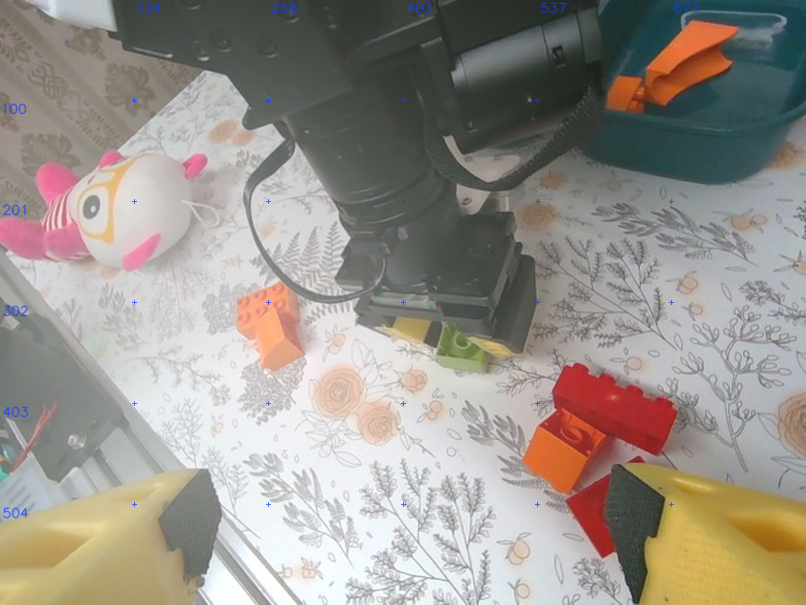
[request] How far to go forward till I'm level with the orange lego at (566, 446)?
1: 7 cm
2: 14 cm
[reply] 2
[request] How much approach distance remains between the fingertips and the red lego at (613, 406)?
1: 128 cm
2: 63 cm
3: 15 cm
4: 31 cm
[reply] 3
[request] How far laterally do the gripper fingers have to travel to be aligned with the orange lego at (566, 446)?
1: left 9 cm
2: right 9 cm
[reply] 2
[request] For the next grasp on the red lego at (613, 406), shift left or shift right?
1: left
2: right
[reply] 2
